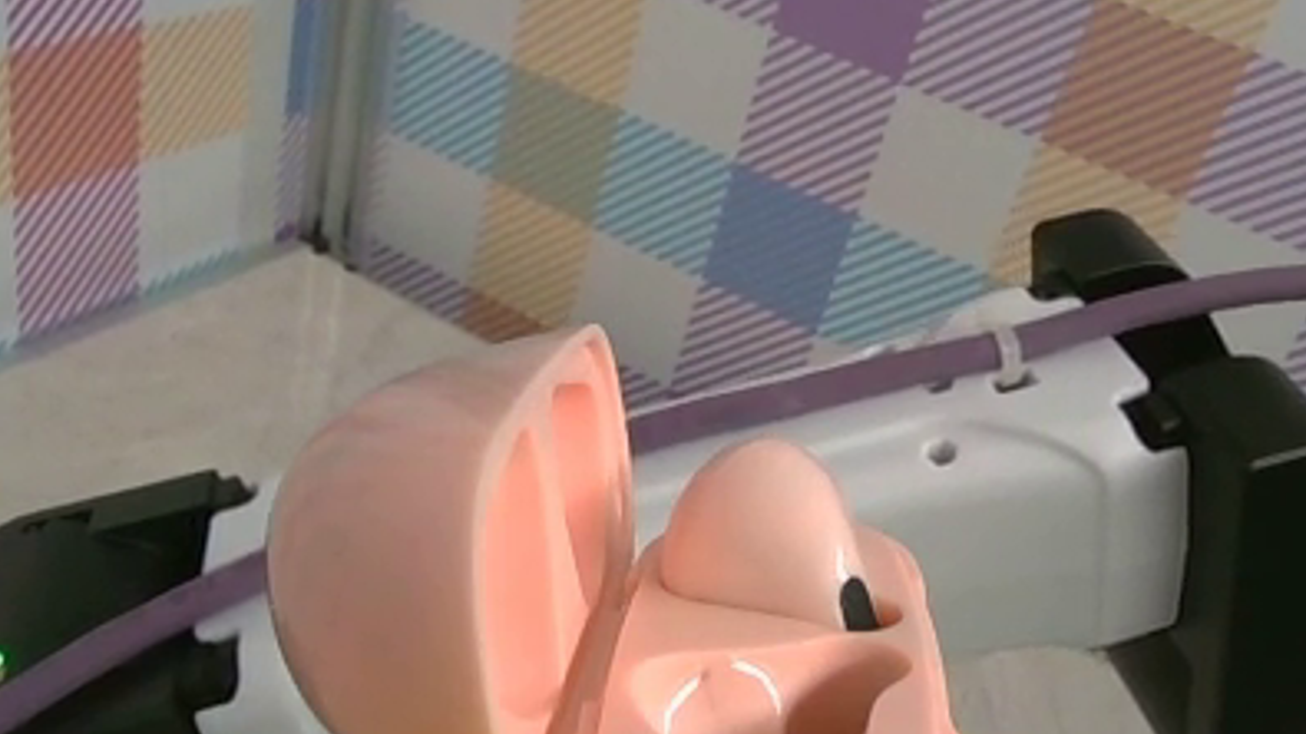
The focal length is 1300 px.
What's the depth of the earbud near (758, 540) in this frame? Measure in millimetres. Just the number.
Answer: 84
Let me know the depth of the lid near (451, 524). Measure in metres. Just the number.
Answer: 0.07
